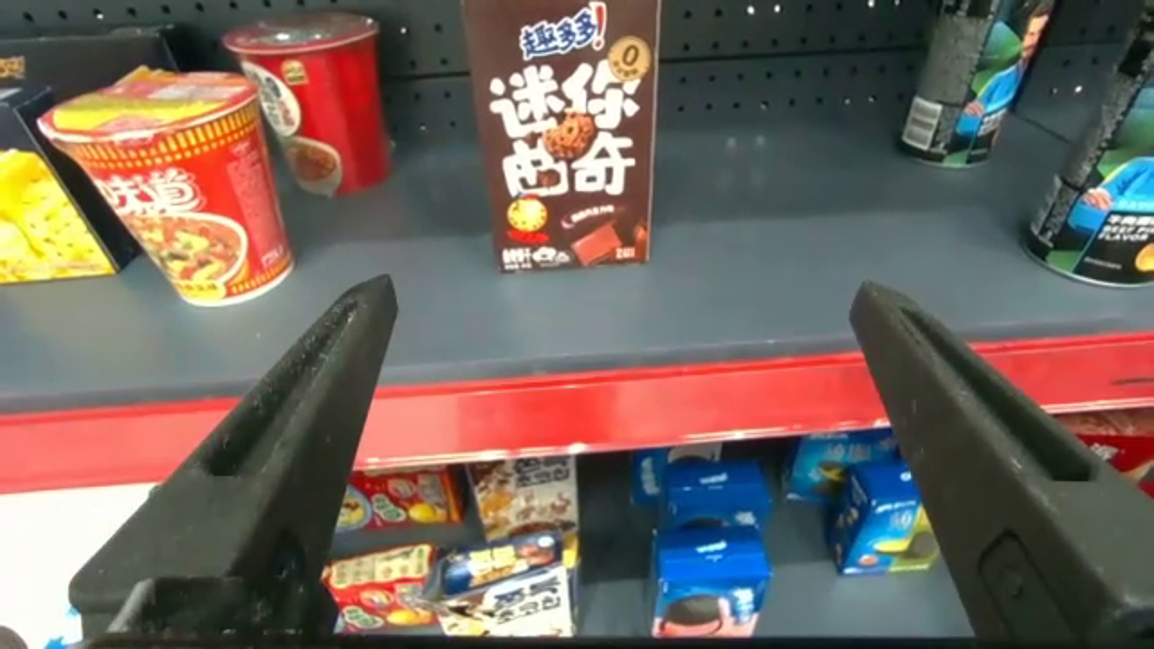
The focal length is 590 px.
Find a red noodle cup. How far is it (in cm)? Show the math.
Position in the image: (174, 182)
Edge pixels: (126, 228), (261, 113)
Size in pixels = √((261 − 126)² + (228 − 113)²) = 177 px
Actual size ≈ 8.7 cm
Distance from the camera = focal length × actual size / size in pixels = 590 × 8.7 / 177 = 29.0 cm
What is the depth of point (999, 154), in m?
0.47
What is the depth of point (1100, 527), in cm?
7.1
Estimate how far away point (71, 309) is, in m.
0.33
